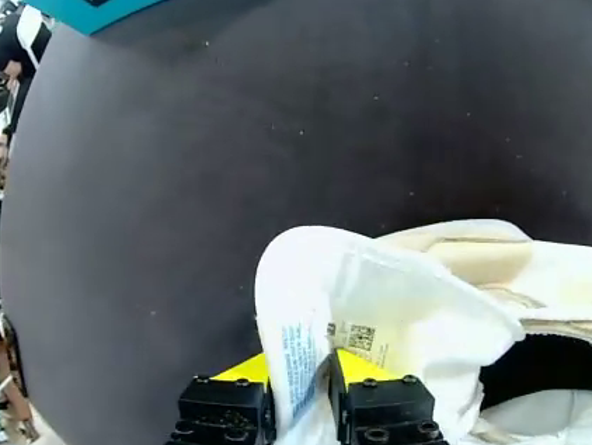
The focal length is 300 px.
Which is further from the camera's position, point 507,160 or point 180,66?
point 180,66

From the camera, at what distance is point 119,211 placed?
0.229m

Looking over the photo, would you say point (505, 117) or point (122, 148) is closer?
point (505, 117)

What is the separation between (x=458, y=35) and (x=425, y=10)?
3.2 centimetres

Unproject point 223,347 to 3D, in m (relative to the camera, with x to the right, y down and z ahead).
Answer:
(-0.051, 0.086, 0.190)

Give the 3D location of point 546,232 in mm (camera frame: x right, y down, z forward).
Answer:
(152, 4, 133)

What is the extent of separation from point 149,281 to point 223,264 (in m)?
0.074

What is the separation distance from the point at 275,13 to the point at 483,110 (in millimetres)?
173

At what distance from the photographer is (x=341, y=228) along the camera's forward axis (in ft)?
0.563

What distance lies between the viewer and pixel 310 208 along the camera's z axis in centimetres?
17.8

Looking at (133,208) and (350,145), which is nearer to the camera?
(350,145)

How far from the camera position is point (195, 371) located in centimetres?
19.6

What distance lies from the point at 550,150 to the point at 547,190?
0.027 metres

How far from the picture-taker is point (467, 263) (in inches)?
4.99

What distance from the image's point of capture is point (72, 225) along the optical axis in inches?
10.03

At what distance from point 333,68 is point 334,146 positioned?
5.8cm

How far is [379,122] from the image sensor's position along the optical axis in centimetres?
16.9

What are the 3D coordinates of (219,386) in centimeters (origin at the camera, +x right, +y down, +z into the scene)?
(-2.5, 5.3, 8.4)

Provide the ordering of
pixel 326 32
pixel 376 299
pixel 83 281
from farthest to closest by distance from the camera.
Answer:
1. pixel 83 281
2. pixel 326 32
3. pixel 376 299

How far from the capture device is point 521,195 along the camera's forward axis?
0.460 ft

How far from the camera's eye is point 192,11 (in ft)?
0.741

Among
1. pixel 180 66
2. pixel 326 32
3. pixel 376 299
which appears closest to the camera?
pixel 376 299

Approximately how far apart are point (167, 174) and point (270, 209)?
93mm
